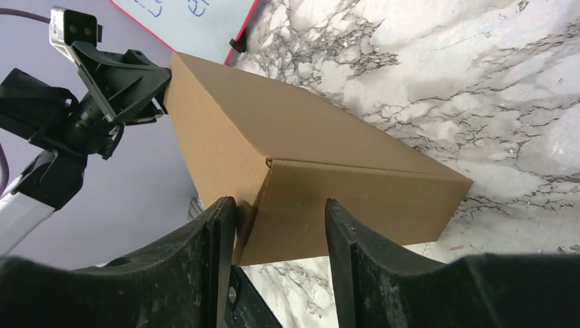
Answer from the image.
If you stretched a string from the spot at x=374, y=185 straight to the spot at x=197, y=88, how long would it be? I need it in millimetres.
=> roughly 146 mm
If you stretched a string from the spot at x=314, y=128 straight to the spot at x=456, y=167, how long would it be? I need it in millimetres.
=> roughly 127 mm
If you stretched a string from the spot at x=297, y=126 straight to the spot at x=212, y=299, how long would it be? I need it in millimetres.
=> roughly 121 mm
i need the depth for the spot at x=281, y=122
I need it in millimetres.
=> roughly 191 mm
